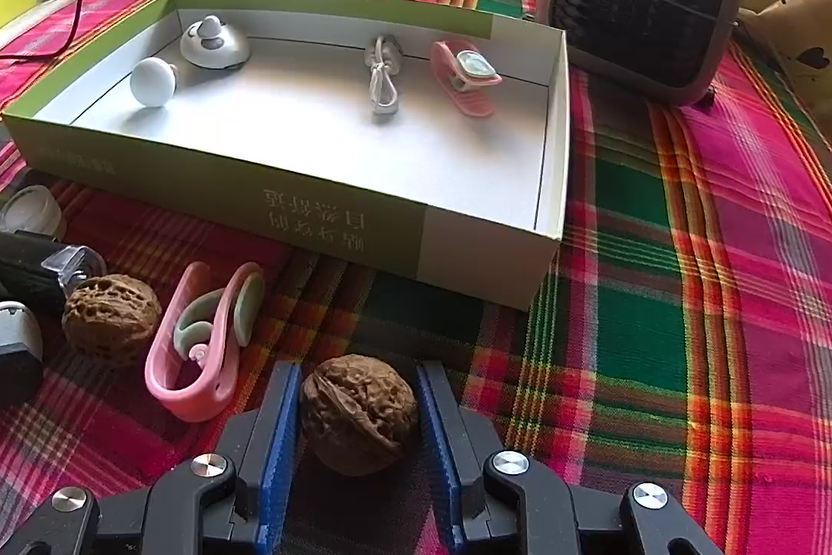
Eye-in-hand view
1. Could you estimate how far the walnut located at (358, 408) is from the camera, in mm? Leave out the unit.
101
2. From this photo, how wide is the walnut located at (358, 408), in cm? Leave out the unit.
2.7
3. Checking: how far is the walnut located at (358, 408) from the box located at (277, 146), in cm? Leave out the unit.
12.7
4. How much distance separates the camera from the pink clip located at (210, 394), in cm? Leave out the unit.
11.2
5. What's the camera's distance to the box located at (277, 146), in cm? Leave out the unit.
19.4
